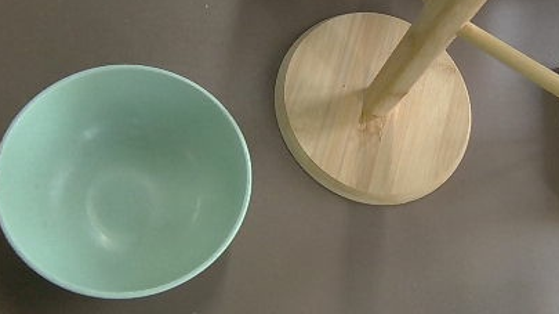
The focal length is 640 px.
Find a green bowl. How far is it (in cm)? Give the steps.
Location: (123, 165)
Edge pixels: (122, 65), (122, 298)
Apparent span = 298 - 65 = 233 px
Actual span ≈ 13.2 cm
Distance from the camera = focal length × actual span / apparent span = 640 × 13.2 / 233 = 36.3 cm
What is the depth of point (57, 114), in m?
0.361
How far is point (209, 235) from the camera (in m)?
0.370
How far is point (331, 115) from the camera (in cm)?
45.1
